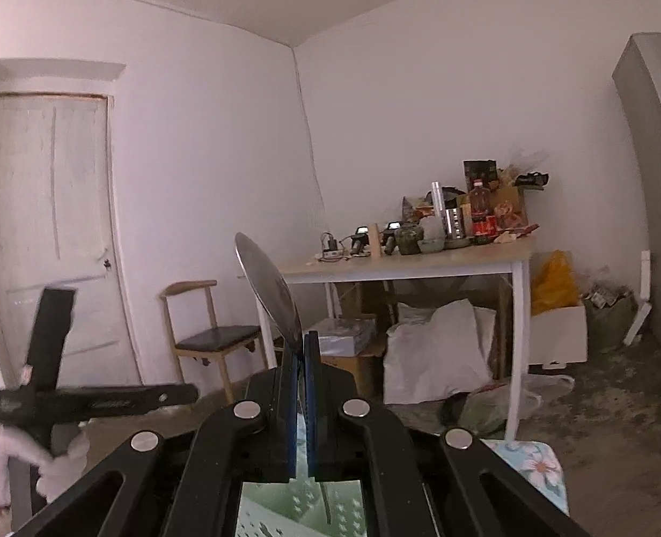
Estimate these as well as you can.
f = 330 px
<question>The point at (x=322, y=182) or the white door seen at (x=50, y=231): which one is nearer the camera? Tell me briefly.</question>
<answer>Pretty sure it's the white door seen at (x=50, y=231).</answer>
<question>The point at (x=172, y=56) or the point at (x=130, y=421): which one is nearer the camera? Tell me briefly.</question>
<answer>Pretty sure it's the point at (x=130, y=421).</answer>
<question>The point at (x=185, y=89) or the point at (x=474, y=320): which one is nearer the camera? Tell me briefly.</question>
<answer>Pretty sure it's the point at (x=474, y=320).</answer>
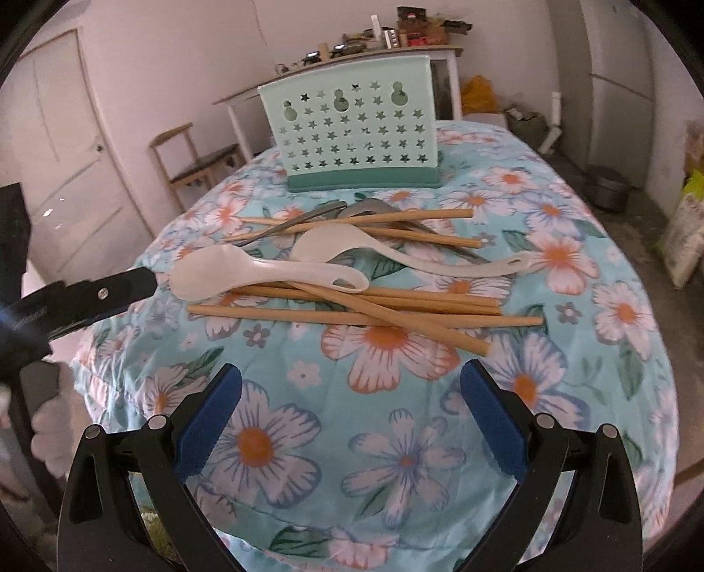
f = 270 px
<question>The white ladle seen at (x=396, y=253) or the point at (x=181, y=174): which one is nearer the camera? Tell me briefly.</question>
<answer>Pretty sure it's the white ladle seen at (x=396, y=253).</answer>
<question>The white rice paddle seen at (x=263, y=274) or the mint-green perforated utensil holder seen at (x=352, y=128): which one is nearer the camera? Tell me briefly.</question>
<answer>Pretty sure it's the white rice paddle.</answer>
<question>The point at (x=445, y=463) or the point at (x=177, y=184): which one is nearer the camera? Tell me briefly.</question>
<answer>Pretty sure it's the point at (x=445, y=463).</answer>
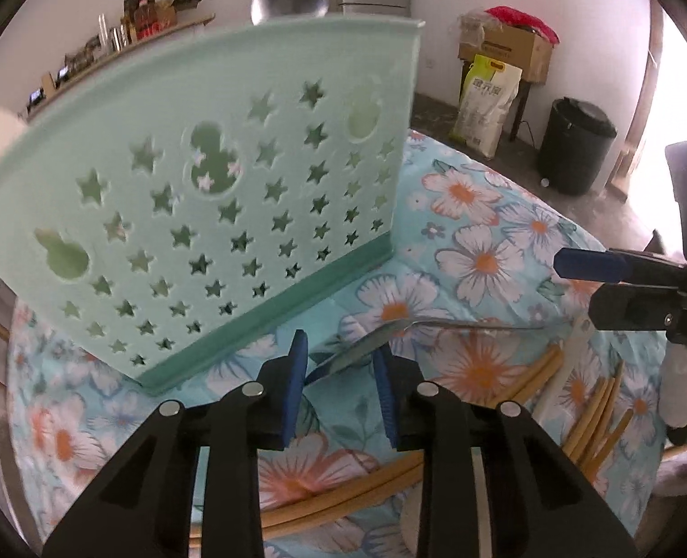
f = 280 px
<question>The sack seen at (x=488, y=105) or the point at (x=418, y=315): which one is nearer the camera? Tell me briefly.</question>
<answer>Pretty sure it's the point at (x=418, y=315).</answer>
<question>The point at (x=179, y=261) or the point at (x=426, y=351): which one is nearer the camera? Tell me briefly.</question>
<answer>Pretty sure it's the point at (x=179, y=261).</answer>
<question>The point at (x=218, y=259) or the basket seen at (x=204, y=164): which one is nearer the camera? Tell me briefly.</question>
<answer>Pretty sure it's the basket seen at (x=204, y=164).</answer>
